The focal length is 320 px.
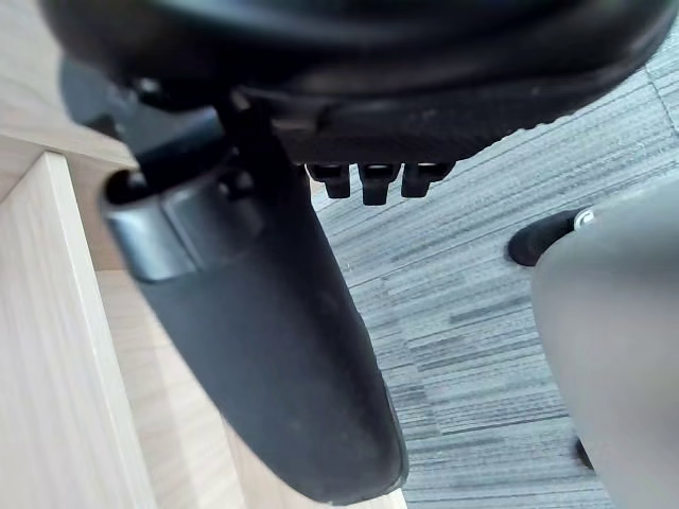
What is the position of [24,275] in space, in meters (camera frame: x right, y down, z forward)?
(-0.344, 0.018, 0.337)

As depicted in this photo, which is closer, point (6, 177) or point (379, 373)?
point (379, 373)

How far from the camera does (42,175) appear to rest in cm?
31.1

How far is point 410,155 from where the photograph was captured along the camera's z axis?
70 millimetres

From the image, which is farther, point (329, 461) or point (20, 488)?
point (20, 488)

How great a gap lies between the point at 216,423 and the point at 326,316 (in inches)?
32.82

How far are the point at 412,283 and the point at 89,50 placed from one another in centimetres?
61.6

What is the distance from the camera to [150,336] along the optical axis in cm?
68.1

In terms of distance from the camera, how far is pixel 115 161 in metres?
0.353

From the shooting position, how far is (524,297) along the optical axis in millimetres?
545

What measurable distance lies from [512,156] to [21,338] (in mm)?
723

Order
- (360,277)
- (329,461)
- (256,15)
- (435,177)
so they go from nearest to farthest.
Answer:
1. (256,15)
2. (329,461)
3. (435,177)
4. (360,277)

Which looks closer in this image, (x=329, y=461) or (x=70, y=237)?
(x=329, y=461)

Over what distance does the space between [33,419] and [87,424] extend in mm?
116

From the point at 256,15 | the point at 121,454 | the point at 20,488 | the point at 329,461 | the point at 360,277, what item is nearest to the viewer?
the point at 256,15

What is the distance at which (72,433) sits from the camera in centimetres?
30.5

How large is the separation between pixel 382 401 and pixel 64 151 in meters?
0.398

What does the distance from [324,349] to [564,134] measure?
0.614m

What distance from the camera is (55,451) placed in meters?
0.322

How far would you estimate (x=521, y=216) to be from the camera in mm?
544

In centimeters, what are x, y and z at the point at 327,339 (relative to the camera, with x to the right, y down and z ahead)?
(-0.4, 1.6, 6.1)

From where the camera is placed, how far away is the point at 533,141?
0.534 meters

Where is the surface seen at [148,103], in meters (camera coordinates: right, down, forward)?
(-0.028, -0.022, 0.046)
